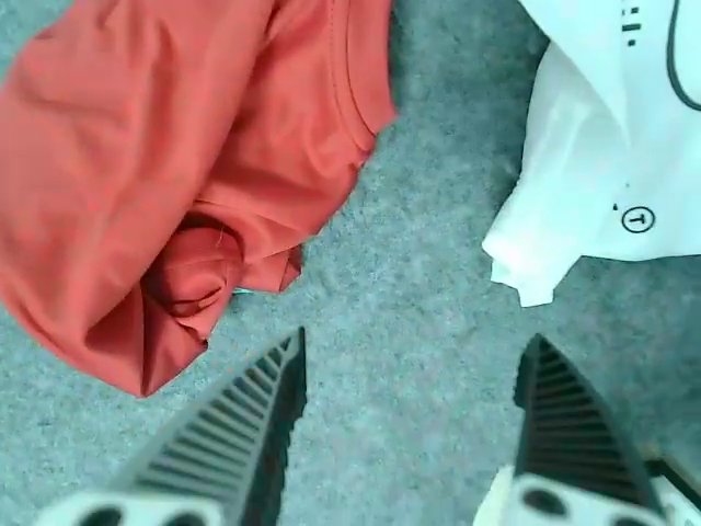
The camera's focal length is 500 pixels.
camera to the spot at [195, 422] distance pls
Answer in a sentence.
The range from the camera to the spot at [195, 422] is 9.2 centimetres.
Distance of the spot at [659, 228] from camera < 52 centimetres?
yep
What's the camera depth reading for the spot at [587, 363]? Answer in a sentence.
The camera sees the spot at [587, 363] at a depth of 22.6 centimetres.
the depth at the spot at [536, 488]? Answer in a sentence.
As far as I can tell, the spot at [536, 488] is 7.4 centimetres from the camera.
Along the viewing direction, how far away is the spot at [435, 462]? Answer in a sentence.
Looking through the camera, the spot at [435, 462] is about 24.8 centimetres away.
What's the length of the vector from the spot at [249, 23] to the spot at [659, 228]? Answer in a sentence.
The vector from the spot at [249, 23] to the spot at [659, 228] has a length of 18.3 centimetres.
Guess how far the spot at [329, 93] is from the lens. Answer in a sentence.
The estimated depth of the spot at [329, 93] from the camera is 18.5 centimetres.
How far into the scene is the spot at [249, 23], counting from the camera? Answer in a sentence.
From where the picture was taken, the spot at [249, 23] is about 16.7 centimetres away.
